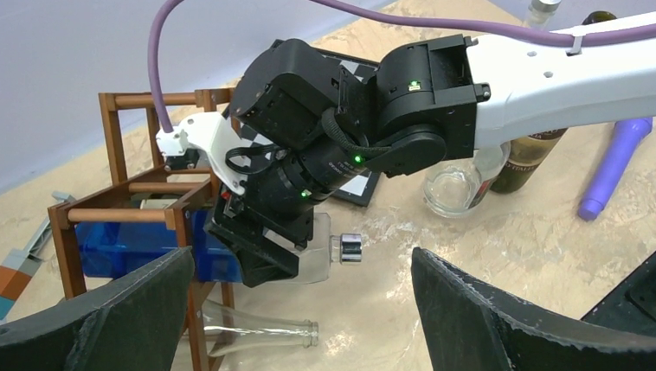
<question>Where along the depth axis is the spot at pixel [306, 59], counting from the camera?</question>
<answer>around 24.4 centimeters</answer>
<question>is the spot at pixel [86, 76] further away than 35 centimeters from cam</question>
<answer>yes</answer>
<question>depth from camera for the spot at pixel [65, 95]</question>
<answer>around 63.0 centimeters</answer>
<question>Camera-wise, the spot at pixel [249, 94] or the spot at pixel [70, 286], which is closer?</question>
<answer>the spot at pixel [249, 94]</answer>
<question>Now determine: the spot at pixel [272, 354] or the spot at pixel [652, 34], which is farther from the camera?</question>
<answer>the spot at pixel [272, 354]</answer>
